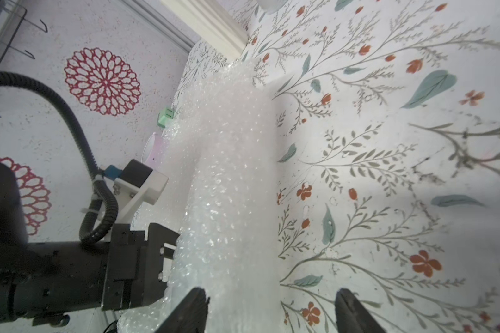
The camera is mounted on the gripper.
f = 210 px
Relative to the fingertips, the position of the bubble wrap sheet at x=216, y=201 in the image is higher.
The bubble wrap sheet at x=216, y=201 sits 0.096 metres from the gripper's fingertips.
